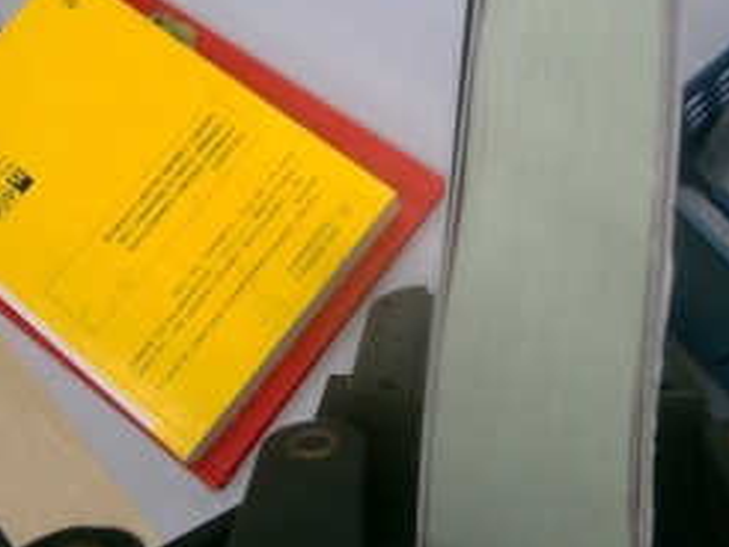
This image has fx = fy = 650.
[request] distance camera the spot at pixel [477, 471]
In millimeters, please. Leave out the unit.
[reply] 81
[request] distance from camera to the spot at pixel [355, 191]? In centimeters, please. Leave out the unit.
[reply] 29
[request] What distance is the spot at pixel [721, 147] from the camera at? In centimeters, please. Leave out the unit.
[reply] 26
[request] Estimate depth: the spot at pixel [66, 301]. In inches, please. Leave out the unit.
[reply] 12
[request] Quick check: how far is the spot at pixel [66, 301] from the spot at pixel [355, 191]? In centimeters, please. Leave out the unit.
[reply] 14
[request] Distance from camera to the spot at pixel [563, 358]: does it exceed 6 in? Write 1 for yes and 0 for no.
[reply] 0
